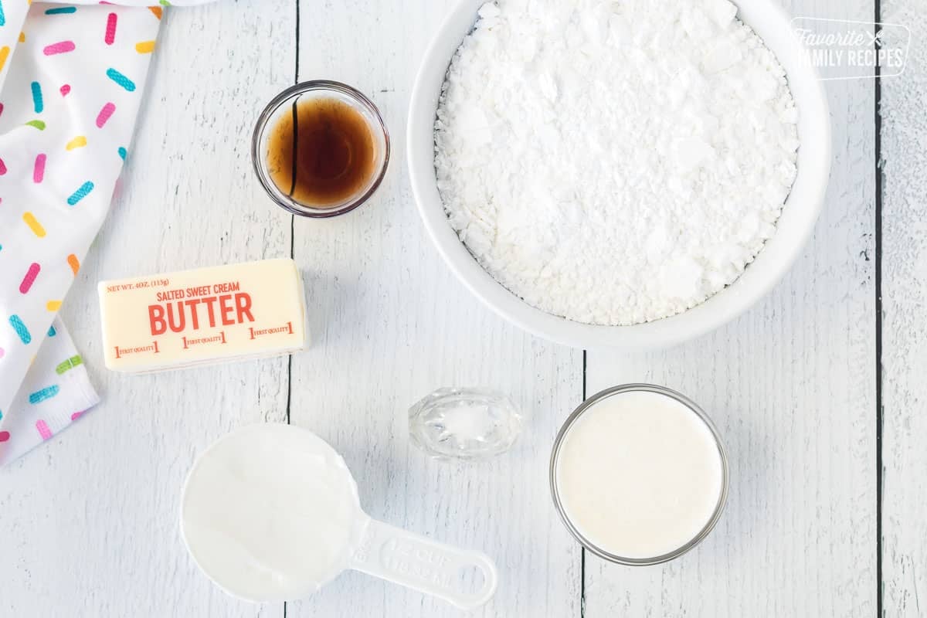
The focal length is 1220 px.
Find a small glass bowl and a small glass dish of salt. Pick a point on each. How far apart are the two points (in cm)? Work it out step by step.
Small glass bowl: pixel (704, 528), depth ≈ 47.9 cm
Small glass dish of salt: pixel (464, 423), depth ≈ 50.2 cm
Gap in the image plane ≈ 10.2 cm
Depth gap = 50.2 − 47.9 = 2.3 cm
Total distance = √(gap in the image plane² + depth gap²) = √(10.2² + 2.3²) = 10.5 cm
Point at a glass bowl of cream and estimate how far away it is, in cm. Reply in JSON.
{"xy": [640, 474], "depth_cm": 48.5}
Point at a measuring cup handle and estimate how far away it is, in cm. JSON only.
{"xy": [422, 565], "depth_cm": 48.0}
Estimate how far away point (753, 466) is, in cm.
50.0
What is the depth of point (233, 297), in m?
0.477
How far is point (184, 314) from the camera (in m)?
0.478
